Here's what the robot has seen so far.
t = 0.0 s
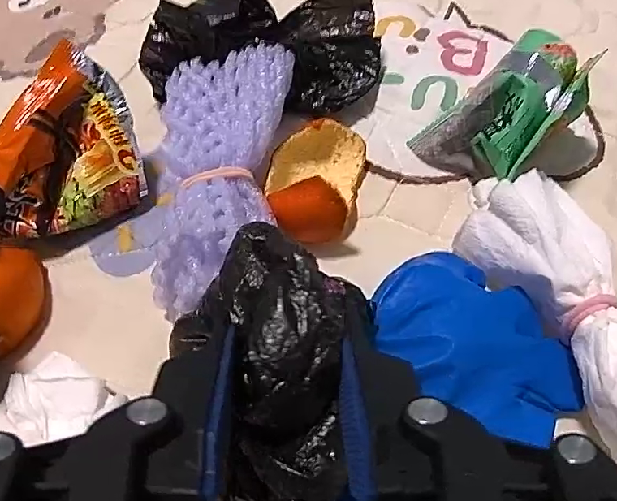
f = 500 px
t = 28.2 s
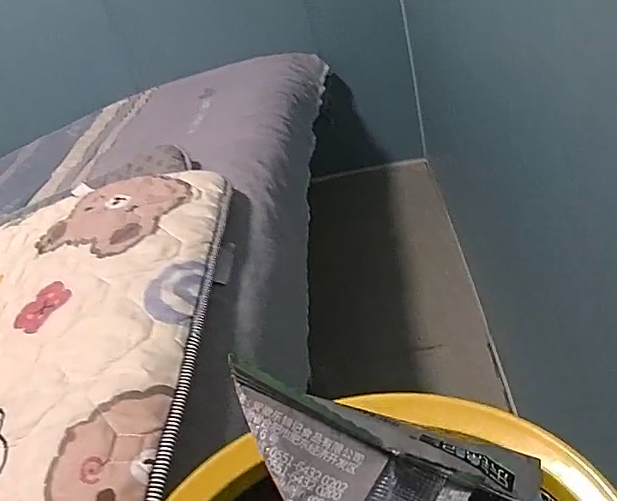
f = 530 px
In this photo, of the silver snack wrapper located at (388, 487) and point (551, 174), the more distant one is point (551, 174).
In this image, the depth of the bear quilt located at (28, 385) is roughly 45 centimeters.
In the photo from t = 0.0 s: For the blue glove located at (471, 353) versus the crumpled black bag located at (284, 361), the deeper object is the blue glove.
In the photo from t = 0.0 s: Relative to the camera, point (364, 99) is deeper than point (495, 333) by 10 centimeters.
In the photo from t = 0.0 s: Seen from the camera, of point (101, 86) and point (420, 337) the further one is point (101, 86).
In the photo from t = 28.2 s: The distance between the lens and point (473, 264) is 114 centimeters.
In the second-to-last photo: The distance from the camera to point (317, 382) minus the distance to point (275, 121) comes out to -9 centimeters.
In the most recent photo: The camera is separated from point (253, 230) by 68 centimeters.
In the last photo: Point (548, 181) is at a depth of 53 centimeters.
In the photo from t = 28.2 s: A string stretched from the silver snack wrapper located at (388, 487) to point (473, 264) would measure 110 centimeters.
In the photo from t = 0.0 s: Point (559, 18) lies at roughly 28 centimeters from the camera.
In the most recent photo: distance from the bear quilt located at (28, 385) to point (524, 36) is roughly 61 centimeters
